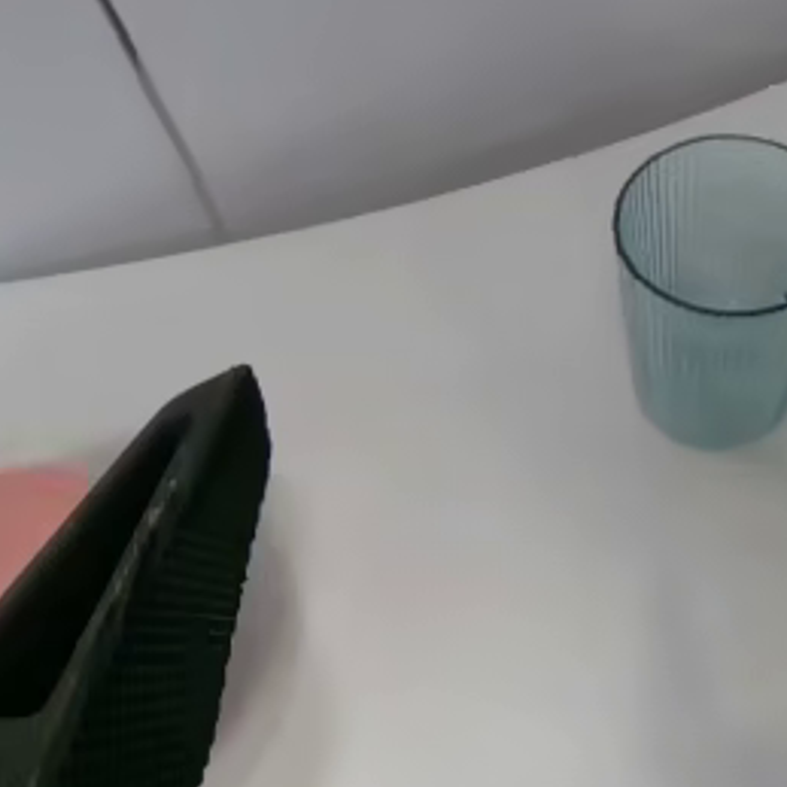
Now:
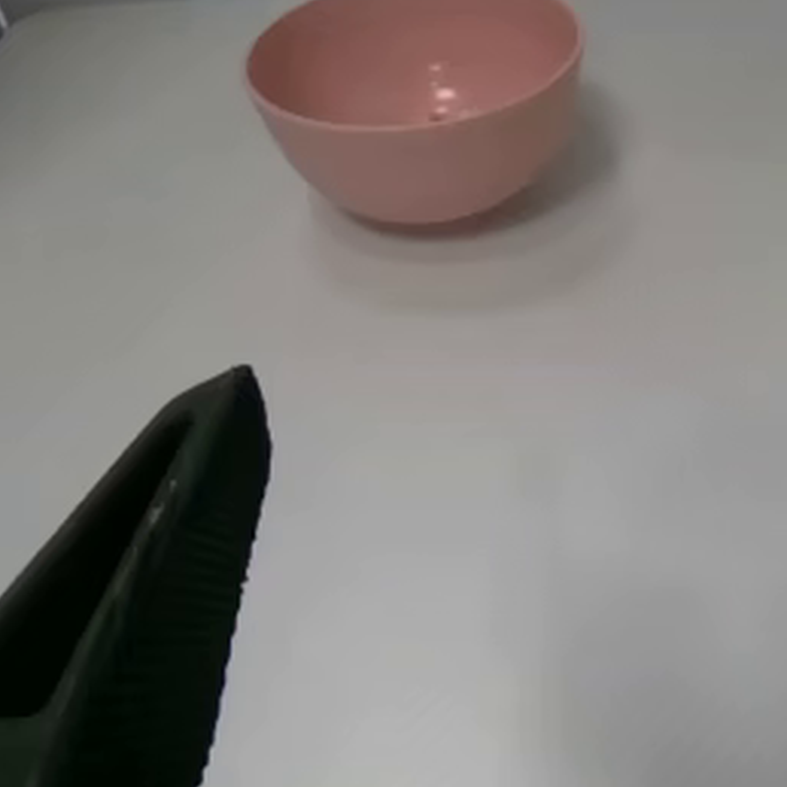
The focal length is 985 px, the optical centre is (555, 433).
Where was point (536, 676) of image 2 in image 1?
out of view
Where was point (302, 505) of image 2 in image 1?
out of view
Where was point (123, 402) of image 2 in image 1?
out of view
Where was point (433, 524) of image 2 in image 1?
out of view
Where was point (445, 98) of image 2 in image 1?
hidden
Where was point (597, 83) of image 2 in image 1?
hidden
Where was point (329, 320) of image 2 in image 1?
out of view
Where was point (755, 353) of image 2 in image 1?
out of view
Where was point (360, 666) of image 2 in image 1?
out of view
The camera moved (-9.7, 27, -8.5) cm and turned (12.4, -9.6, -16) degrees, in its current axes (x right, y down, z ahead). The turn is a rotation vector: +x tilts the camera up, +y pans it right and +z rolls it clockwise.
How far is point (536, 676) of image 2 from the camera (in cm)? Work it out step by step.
In image 1: out of view, so can't triangulate
Depth by eye ≈ 29.2 cm
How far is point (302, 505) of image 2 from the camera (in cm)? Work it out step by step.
In image 1: out of view, so can't triangulate
Depth by eye ≈ 34.3 cm
